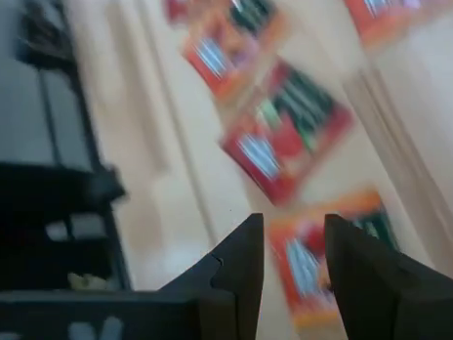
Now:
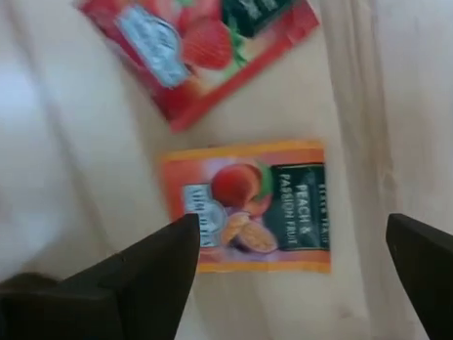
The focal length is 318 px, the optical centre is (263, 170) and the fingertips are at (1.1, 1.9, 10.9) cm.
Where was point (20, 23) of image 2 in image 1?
[190, 162]
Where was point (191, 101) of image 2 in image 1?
[284, 183]
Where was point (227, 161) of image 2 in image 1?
[312, 219]
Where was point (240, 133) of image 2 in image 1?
[318, 197]
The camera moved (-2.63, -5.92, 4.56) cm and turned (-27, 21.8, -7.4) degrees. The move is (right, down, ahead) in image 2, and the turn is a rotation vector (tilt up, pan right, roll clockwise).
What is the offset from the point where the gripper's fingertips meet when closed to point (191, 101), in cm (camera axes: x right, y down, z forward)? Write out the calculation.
In image 1: (284, 183)
Lens distortion: small
Without the rotation = (284, 183) rotated by (27, -21.8, 7.4) degrees = (162, 13)
Shift in y = 13 - 101 = -88 px
Pixels from centre = 13 - 170 = -157 px
Depth = (focal length × move down - pixels from centre × move ahead) / shift = (318 × (-5.92) - (-157) × 4.56) / (-88) = (-1882.56 - (-715.92)) / (-88) = -1166.64 / (-88) = 13.3 cm
Right of the camera = (x - centre x) × depth / focal length = (191 - 263) × 13.3 / 318 = -3.0 cm
Down from the camera = (y - centre y) × depth / focal length = (101 - 170) × 13.3 / 318 = -2.9 cm
From the fingertips = (right, down, depth) - fingertips = (-3.0, -2.9, 13.3) - (1.1, 1.9, 10.9) = (-4.1, -4.8, 2.4) cm
Would the fingertips close on that exact spot? no
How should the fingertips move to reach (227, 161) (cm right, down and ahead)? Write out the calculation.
In image 1: (312, 219)
Lens distortion: small
Without the rotation = (312, 219) rotated by (27, -21.8, 7.4) degrees = (190, 61)
Shift in y = 61 - 161 = -100 px
Pixels from centre = 61 - 170 = -109 px
Depth = (focal length × move down - pixels from centre × move ahead) / shift = (318 × (-5.92) - (-109) × 4.56) / (-100) = (-1882.56 - (-497.04)) / (-100) = -1385.52 / (-100) = 13.9 cm
Right of the camera = (x - centre x) × depth / focal length = (227 - 263) × 13.9 / 318 = -1.6 cm
Down from the camera = (y - centre y) × depth / focal length = (161 - 170) × 13.9 / 318 = -0.4 cm
From the fingertips = (right, down, depth) - fingertips = (-1.6, -0.4, 13.9) - (1.1, 1.9, 10.9) = (-2.7, -2.3, 3.0) cm
Would the fingertips close on that exact spot? no
